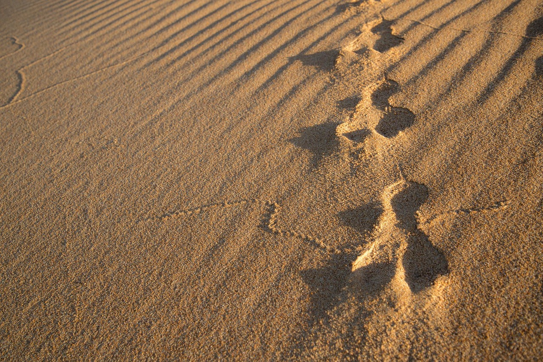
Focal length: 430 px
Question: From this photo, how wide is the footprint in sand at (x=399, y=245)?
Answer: about 0.097 m

